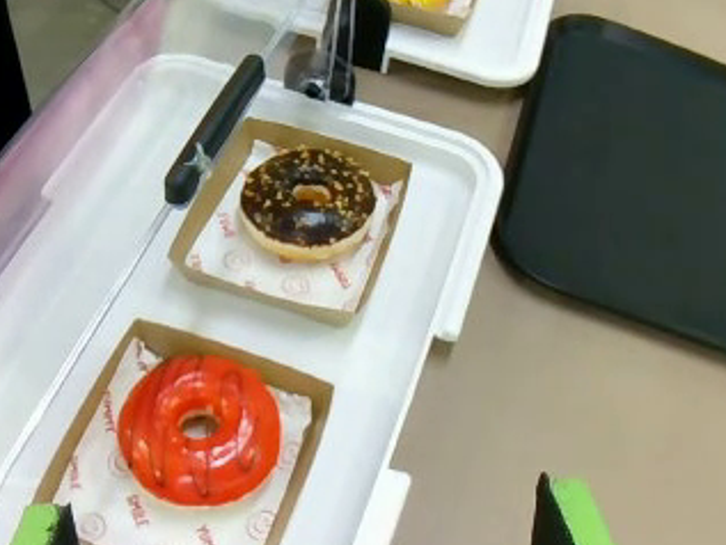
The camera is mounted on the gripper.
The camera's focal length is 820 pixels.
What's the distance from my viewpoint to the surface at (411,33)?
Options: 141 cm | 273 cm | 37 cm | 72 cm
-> 72 cm
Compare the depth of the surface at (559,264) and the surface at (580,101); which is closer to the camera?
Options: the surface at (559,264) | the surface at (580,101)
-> the surface at (559,264)
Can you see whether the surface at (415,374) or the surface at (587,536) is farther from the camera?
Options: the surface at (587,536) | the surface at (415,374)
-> the surface at (415,374)
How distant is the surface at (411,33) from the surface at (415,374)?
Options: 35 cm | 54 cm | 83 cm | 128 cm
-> 35 cm
